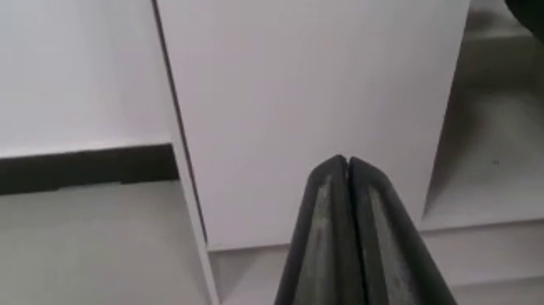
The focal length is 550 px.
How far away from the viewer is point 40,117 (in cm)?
62.1

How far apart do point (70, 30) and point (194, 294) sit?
0.296 metres

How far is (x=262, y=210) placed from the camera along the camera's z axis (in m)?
0.459

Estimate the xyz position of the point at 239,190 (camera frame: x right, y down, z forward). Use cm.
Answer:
(-2.6, 3.2, 44.4)

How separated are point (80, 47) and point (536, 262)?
1.749 ft

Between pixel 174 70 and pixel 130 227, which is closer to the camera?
pixel 174 70

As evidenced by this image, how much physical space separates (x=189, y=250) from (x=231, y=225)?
0.177 metres

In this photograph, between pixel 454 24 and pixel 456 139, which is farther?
pixel 456 139

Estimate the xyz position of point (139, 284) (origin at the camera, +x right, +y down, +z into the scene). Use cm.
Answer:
(-14.4, 14.5, 59.2)

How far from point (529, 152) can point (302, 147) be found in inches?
10.93

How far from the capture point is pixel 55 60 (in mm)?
580

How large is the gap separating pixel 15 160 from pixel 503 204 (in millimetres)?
546

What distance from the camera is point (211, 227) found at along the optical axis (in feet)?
1.527

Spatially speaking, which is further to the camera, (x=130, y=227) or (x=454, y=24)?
(x=130, y=227)

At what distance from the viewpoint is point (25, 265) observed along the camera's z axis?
62.3 cm

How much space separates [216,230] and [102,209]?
0.251 metres

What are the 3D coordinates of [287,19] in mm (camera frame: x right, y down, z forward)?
(11, -86, 361)

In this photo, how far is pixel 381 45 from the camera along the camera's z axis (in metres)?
0.374

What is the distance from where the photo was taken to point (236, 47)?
371mm

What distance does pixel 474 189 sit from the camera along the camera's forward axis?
522 millimetres

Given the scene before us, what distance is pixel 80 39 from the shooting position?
56.7cm
